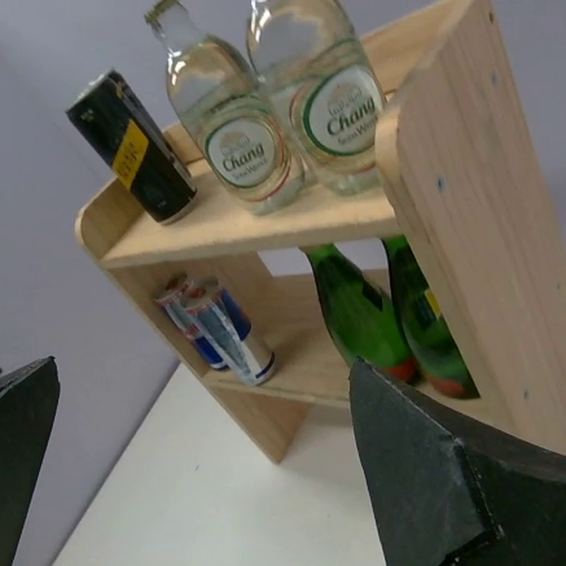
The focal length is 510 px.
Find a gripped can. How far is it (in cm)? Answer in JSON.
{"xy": [213, 307], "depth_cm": 55.8}
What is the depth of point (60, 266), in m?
0.991
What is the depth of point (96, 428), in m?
1.013
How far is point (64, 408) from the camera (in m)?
0.968
